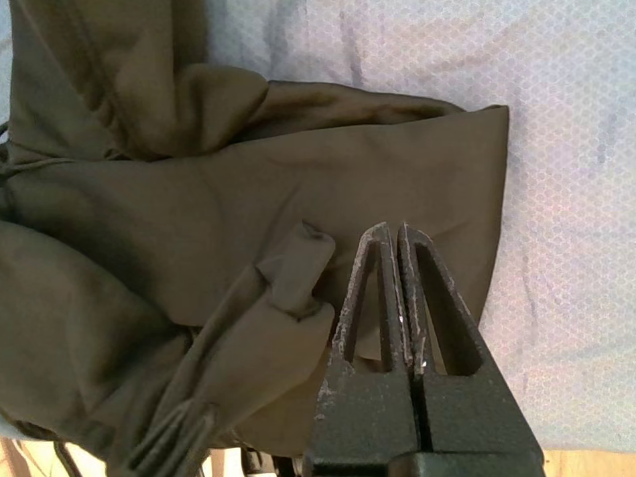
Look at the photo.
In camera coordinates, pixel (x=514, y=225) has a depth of 35 centimeters.
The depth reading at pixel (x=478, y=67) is 33 centimeters.
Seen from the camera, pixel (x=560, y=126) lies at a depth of 32 centimeters.
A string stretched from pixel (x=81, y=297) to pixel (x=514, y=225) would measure 37 centimeters.
